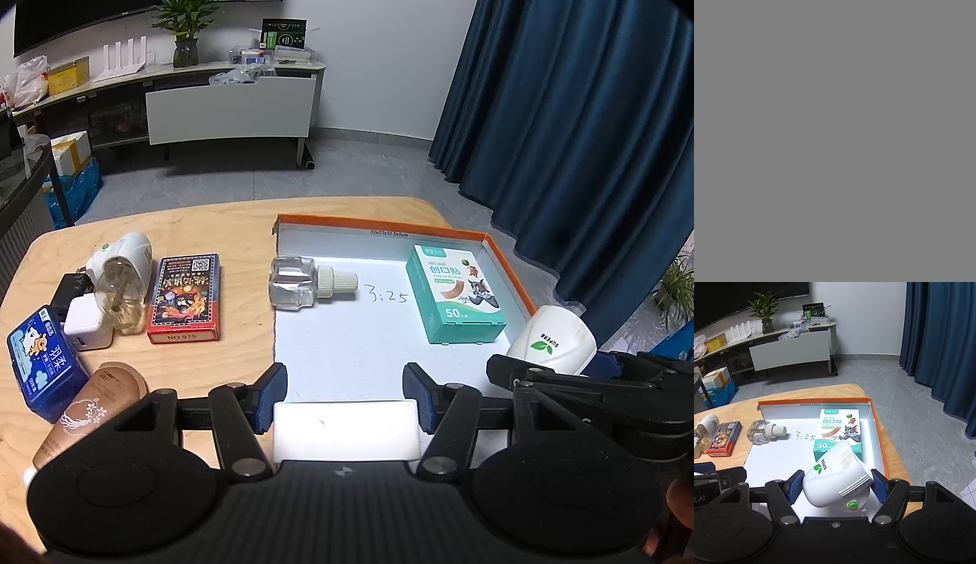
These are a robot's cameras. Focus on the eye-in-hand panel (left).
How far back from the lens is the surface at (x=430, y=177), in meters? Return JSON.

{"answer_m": 1.479}

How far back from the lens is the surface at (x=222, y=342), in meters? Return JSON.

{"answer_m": 0.244}

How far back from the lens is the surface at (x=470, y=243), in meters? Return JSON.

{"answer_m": 0.335}

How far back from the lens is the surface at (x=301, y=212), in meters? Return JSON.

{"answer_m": 0.389}

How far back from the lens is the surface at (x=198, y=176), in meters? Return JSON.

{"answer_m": 1.136}

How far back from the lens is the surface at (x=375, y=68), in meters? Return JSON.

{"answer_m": 1.301}

